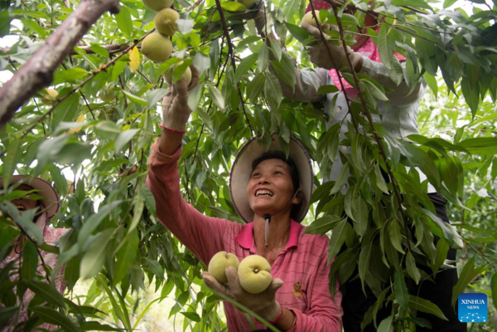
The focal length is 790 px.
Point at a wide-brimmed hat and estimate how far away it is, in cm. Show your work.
Position in the image: (246, 172)
Edges: (229, 181), (311, 167)
Span in the image = √((311 − 229)² + (181 − 167)²) = 83 px
Real span ≈ 31.5 cm
Distance = focal length × real span / span in the image = 790 × 31.5 / 83 = 299.8 cm
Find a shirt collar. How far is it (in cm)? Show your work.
Position in the image: (248, 235)
Edges: (236, 237), (300, 231)
Span in the image = √((300 − 236)² + (237 − 231)²) = 64 px
Real span ≈ 22.7 cm
Distance = focal length × real span / span in the image = 790 × 22.7 / 64 = 280.2 cm
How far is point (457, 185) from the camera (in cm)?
250.0
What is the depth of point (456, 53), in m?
2.264
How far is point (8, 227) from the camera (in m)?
2.160
